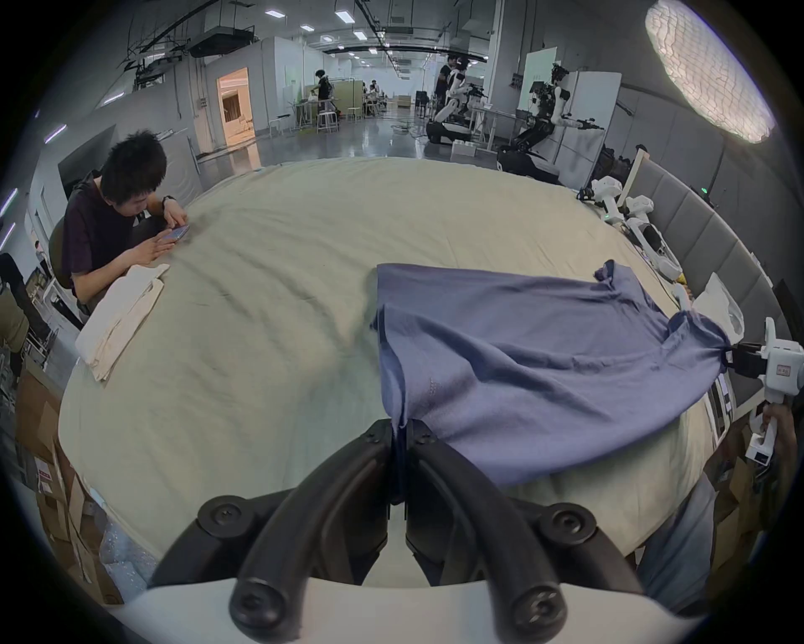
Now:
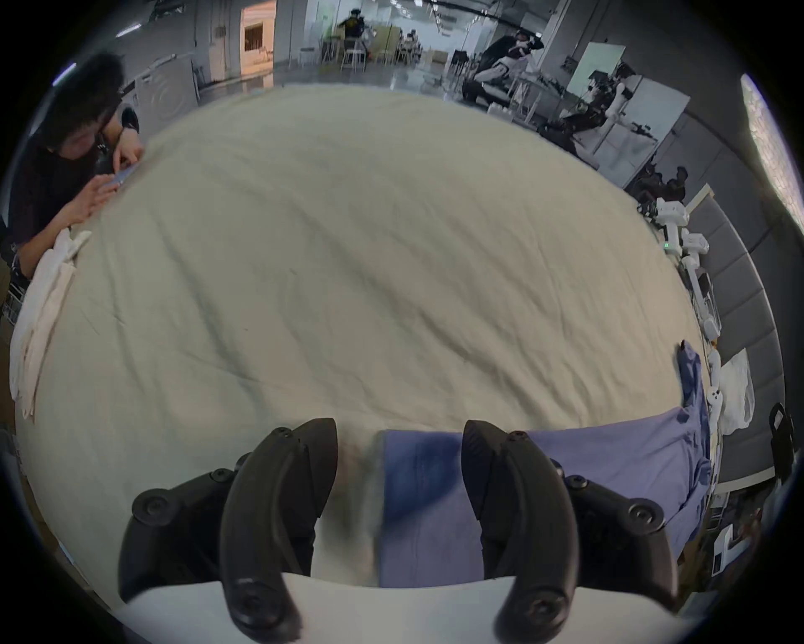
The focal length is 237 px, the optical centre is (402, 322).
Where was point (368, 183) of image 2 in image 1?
[356, 227]
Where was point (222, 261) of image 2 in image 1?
[295, 264]
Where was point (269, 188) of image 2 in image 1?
[308, 235]
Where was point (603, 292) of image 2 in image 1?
[500, 251]
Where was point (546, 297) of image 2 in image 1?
[450, 258]
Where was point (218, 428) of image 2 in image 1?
[301, 314]
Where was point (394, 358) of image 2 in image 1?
[373, 283]
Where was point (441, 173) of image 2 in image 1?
[394, 215]
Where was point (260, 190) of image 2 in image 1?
[303, 236]
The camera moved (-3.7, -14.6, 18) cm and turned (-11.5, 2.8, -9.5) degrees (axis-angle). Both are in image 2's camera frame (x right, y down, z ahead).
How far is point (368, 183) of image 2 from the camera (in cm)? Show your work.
Same point in image 1: (356, 227)
Lens distortion: too large to triangulate
Estimated depth ≈ 19.6 cm
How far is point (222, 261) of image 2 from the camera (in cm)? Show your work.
Same point in image 1: (295, 264)
Lens distortion: too large to triangulate
Estimated depth ≈ 13.5 cm
